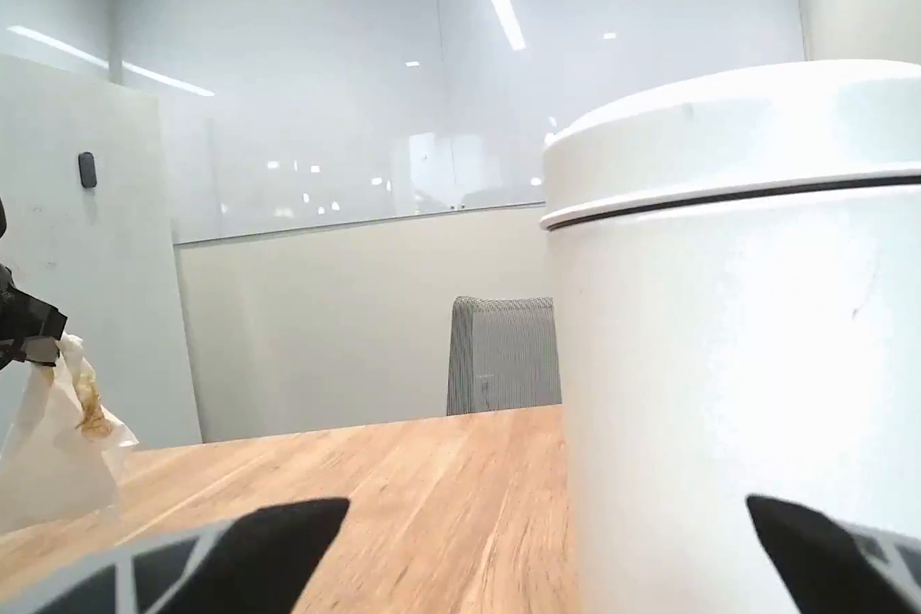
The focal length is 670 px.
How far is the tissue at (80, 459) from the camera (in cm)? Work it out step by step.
True size ~ 8.9 cm
Endpoints: (9, 430), (120, 476)
Size in the image = sqrt((120 - 9)**2 + (476 - 430)**2) = 120 px
Depth = focal length * true size / size in the image = 670 * 8.9 / 120 = 49.7 cm
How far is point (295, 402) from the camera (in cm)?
291.4
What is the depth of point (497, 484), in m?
0.680
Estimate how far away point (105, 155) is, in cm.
229.9
